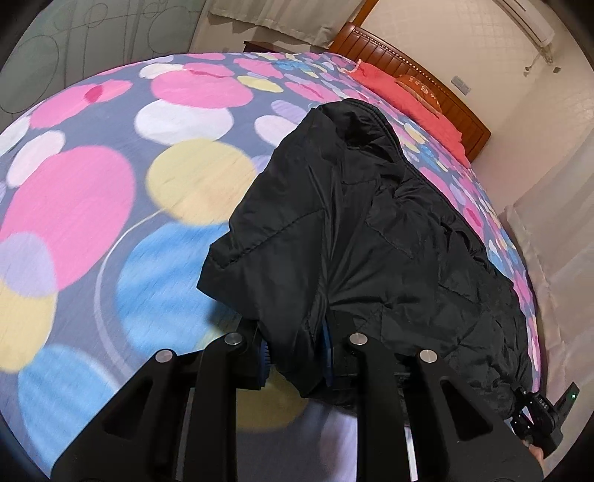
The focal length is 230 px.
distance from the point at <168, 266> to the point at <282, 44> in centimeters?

206.9 centimetres.

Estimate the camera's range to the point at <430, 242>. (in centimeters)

18.6 centimetres.

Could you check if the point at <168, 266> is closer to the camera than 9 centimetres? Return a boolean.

False

